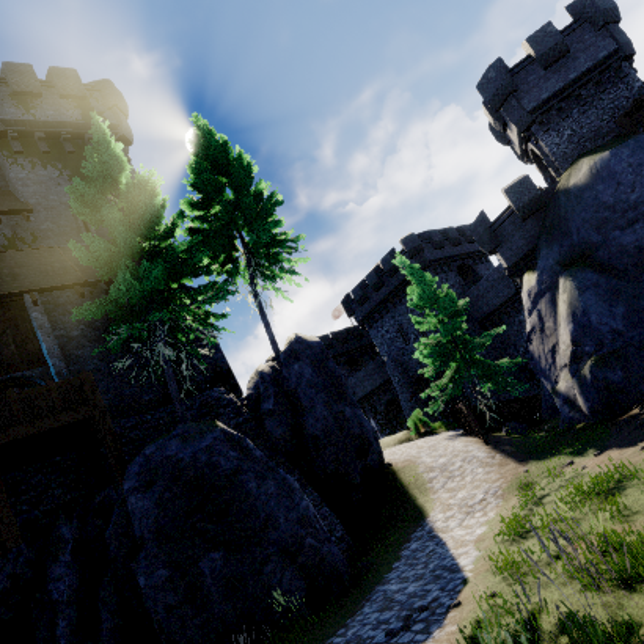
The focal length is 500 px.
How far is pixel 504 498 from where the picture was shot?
14.5 meters

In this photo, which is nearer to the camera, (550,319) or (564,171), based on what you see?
(550,319)

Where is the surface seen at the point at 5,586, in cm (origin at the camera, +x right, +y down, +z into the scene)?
(-816, 686, 1284)

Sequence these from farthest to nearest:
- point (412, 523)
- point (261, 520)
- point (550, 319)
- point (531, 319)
point (531, 319) > point (550, 319) > point (412, 523) > point (261, 520)

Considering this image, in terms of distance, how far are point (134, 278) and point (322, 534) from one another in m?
10.6

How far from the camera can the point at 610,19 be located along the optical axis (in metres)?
24.6

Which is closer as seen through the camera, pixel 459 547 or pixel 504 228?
pixel 459 547

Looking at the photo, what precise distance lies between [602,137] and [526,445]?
53.3 feet

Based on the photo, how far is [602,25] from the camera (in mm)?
24589

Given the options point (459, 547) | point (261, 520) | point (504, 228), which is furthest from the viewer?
point (504, 228)

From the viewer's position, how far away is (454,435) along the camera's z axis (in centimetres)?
2445

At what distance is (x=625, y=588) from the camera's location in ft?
20.9

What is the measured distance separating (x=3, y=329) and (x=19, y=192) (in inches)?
379

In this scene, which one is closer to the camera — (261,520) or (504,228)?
(261,520)

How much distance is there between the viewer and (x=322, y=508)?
18.5m

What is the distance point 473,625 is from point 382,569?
710 cm

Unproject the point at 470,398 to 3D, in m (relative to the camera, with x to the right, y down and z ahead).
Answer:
(12.60, 6.54, 42.03)

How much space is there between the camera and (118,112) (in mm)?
29068

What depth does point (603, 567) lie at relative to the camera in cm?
724

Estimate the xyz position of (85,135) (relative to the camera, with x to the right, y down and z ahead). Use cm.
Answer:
(-1260, -987, 2761)

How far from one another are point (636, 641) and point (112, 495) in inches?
605

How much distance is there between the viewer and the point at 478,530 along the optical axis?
511 inches

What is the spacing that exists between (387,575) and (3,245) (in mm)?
20906
